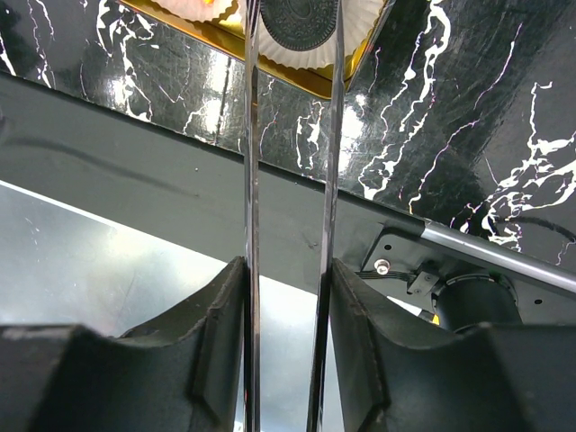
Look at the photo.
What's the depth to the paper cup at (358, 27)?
roughly 0.207 metres
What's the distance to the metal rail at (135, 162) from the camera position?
roughly 0.330 metres
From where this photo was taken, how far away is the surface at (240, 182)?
roughly 0.316 metres
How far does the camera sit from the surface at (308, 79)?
roughly 0.222 metres
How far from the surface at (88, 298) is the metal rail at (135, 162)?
roughly 0.250 metres
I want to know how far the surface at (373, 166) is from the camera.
roughly 0.283 metres
